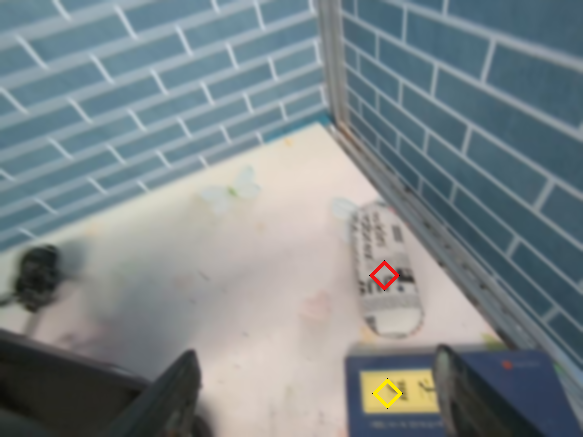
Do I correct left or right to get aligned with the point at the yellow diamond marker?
right
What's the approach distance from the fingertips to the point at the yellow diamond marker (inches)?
3.7 inches
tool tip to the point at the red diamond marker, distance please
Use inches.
9.2 inches
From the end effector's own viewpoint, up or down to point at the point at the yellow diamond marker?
down
